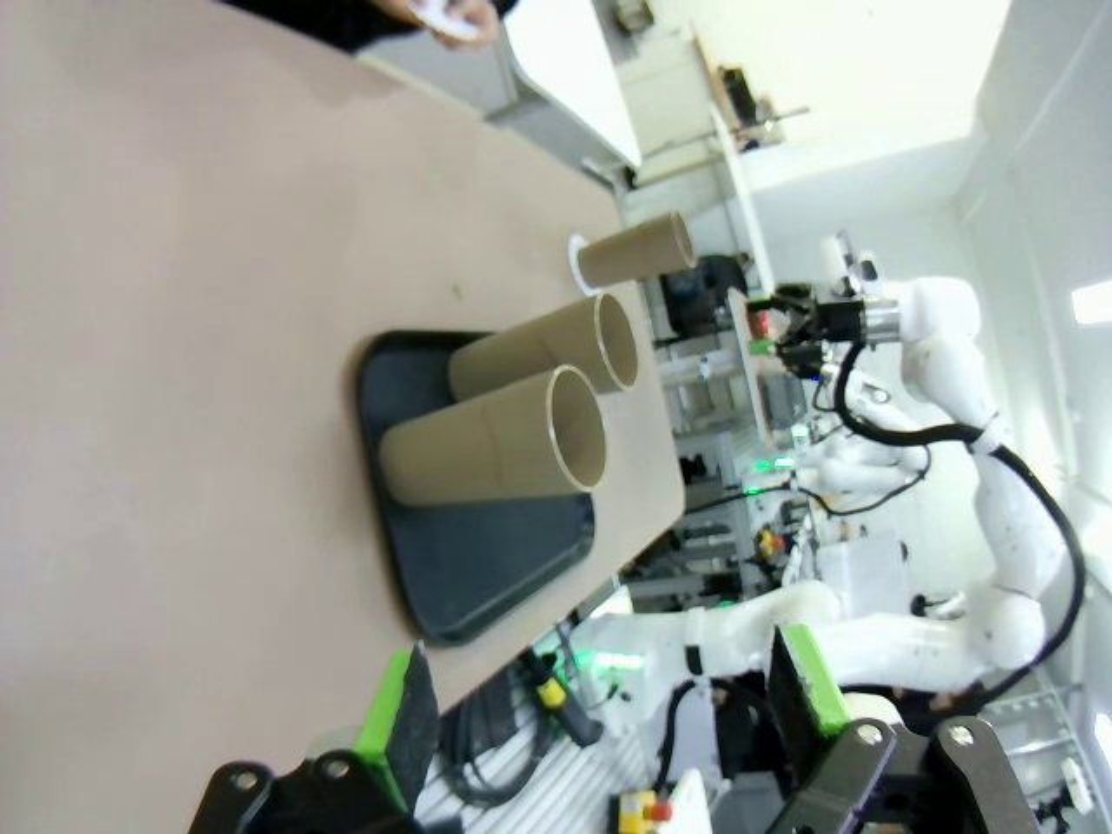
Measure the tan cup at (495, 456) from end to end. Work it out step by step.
True span ~ 16.7 cm
Edge pixels: (392, 494), (601, 418)
Apparent span = sqrt((601 - 392)**2 + (494 - 418)**2) = 222 px
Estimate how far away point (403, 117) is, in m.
0.58
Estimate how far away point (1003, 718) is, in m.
2.85
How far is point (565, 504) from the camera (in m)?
0.72
